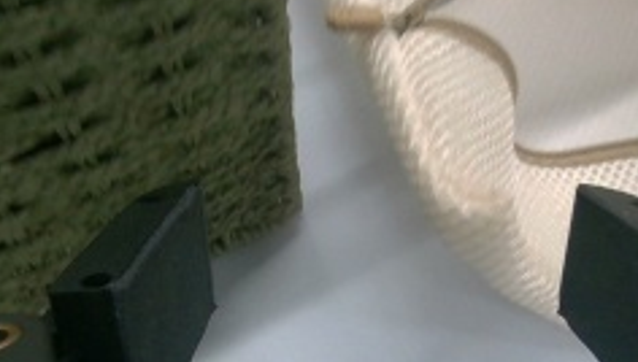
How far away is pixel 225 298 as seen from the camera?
0.191 metres

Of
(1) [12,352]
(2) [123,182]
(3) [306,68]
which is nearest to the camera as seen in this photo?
(1) [12,352]

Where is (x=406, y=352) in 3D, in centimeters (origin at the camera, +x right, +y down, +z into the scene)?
(2.8, 5.5, 18.1)

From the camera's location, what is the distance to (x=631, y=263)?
0.083 m

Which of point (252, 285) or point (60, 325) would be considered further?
point (252, 285)

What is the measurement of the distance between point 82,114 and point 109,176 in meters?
0.022

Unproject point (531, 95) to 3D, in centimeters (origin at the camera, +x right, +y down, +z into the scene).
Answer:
(8.5, -3.4, 23.5)

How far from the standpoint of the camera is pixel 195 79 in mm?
140

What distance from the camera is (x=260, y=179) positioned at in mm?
178

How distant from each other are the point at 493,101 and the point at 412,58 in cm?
2.6

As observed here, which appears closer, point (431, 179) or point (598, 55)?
point (431, 179)

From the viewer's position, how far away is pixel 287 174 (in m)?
0.183

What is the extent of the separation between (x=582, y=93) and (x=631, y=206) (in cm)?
16.2

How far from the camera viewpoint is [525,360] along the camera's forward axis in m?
0.179

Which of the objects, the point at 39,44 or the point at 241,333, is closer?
the point at 39,44

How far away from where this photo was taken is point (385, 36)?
169 mm

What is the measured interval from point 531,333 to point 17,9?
16.5 cm

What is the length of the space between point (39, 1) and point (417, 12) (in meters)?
0.105

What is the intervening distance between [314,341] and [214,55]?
9.4 centimetres

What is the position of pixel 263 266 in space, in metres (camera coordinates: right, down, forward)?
(-0.019, 0.029, 0.198)

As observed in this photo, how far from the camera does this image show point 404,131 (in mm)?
150

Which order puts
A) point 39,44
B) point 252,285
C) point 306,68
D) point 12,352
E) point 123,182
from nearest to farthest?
point 12,352 → point 39,44 → point 123,182 → point 252,285 → point 306,68

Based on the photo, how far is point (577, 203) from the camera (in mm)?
96
